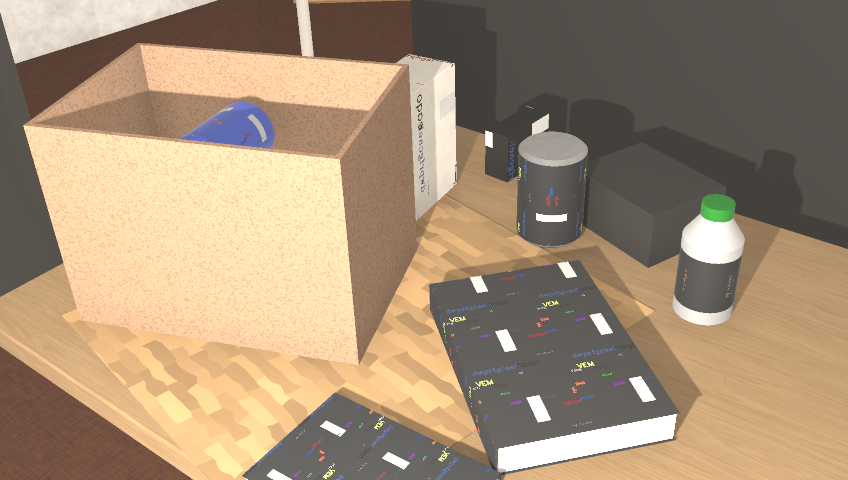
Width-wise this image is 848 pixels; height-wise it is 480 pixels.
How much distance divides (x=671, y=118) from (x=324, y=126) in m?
0.489

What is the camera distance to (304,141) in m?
1.007

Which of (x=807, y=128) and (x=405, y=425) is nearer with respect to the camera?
(x=405, y=425)

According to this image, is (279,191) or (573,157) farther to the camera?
(573,157)

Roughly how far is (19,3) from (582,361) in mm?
3351

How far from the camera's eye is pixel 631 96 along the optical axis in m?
1.250

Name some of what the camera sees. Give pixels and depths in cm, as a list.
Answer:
- book (548,367): 83.2 cm

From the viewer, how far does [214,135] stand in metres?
0.880

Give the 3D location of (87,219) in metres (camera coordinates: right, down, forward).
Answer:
(-0.315, -0.019, 0.885)

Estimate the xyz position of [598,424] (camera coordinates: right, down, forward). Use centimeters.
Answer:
(14.2, 15.1, 77.2)

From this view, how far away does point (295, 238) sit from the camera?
2.718 ft

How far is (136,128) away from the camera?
3.318 feet

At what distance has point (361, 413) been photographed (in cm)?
82.0

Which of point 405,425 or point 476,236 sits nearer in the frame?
point 405,425

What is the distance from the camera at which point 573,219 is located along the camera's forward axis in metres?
1.029

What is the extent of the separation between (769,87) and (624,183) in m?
0.244

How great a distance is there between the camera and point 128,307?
3.066 ft

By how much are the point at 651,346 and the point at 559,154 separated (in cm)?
22.6
